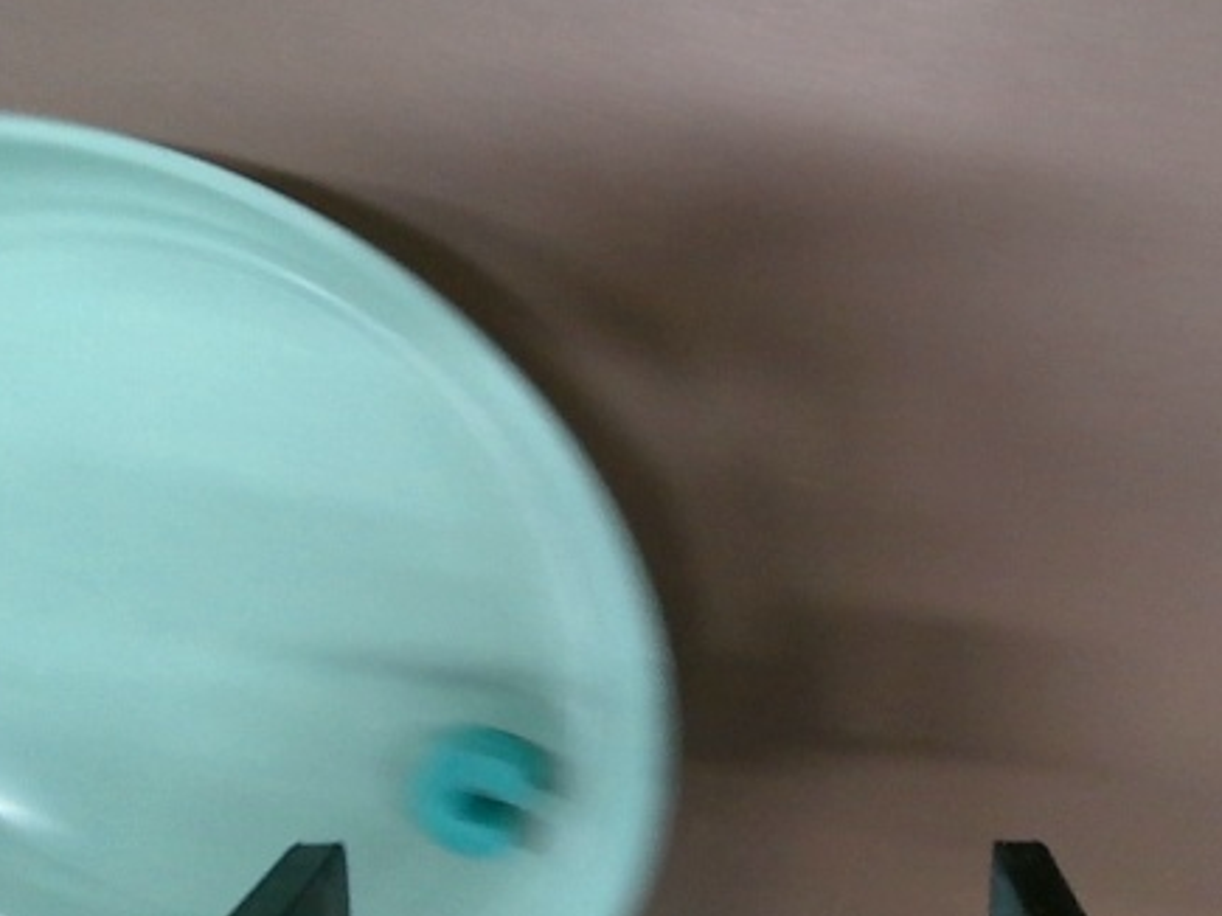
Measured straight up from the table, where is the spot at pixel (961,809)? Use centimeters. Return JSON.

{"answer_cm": 0.0}

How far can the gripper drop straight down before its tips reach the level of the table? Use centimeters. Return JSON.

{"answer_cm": 4.8}

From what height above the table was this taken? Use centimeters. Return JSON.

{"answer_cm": 18.2}

